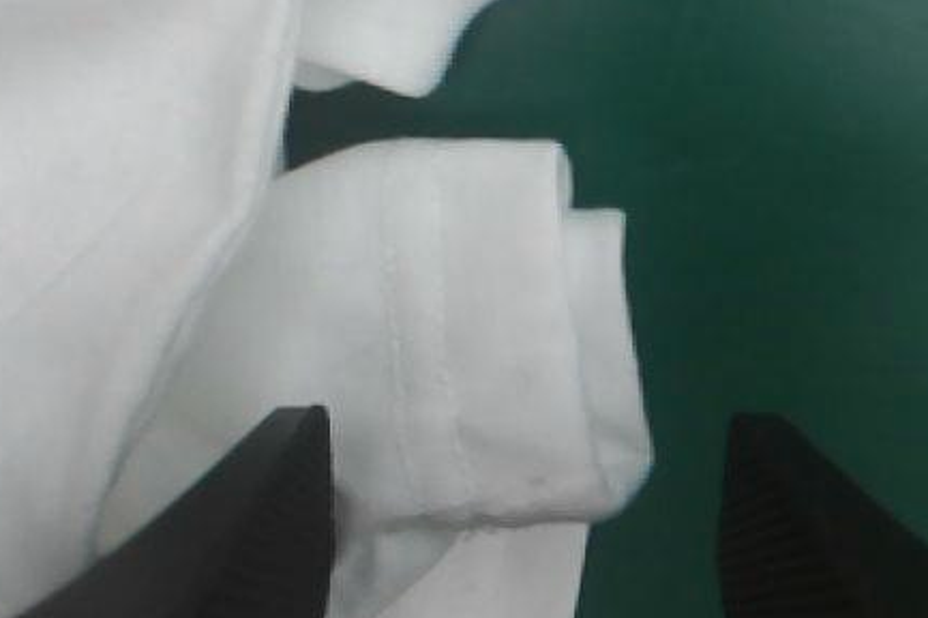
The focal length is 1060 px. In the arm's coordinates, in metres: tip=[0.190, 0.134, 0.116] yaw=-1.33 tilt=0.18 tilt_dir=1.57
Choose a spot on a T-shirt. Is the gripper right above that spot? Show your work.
T-shirt: at (474, 365)
Going straight down, the gripper lands at: (539, 439)
Offset right in the image ≈ -0.008 m
Offset up in the image ≈ 0.008 m
Image right, in the arm's axes = (cos(yaw), sin(yaw)) = (cos(-1.33), sin(-1.33)) = (0.238, -0.971)
Image up, in the arm's axes = (-sin(yaw), cos(yaw)) = (0.971, 0.238)
Move = offset right × image right + offset up × image up = -0.008 × (0.238, -0.971) + 0.008 × (0.971, 0.238) = (0.006, 0.010) m
Goal = tip + move = (0.190, 0.134) + (0.006, 0.010) = (0.196, 0.144) m
Distance to move = √(0.006² + 0.010²) = 0.012 m
Lined up (within 0.02 m)? 0.012 < 0.02, so yes
